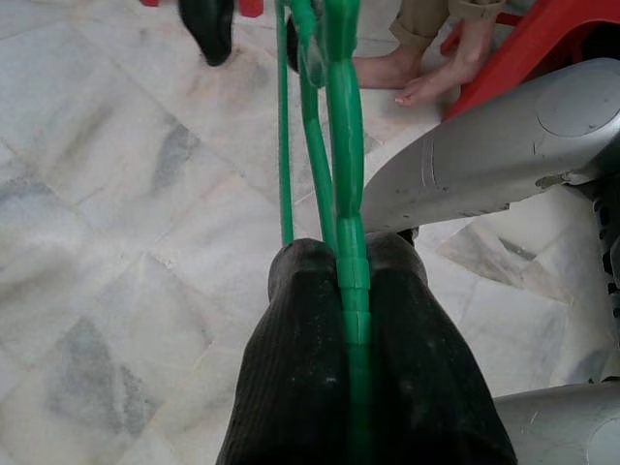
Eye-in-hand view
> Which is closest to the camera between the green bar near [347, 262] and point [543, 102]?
the green bar near [347, 262]
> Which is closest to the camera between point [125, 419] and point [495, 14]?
point [125, 419]
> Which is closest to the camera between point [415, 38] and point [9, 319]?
point [9, 319]
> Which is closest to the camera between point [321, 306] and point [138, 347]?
point [321, 306]
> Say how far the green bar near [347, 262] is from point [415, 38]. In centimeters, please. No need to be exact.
about 113 cm
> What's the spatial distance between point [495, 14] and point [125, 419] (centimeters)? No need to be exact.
about 114 cm
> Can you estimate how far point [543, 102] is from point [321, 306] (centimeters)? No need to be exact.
about 27 cm
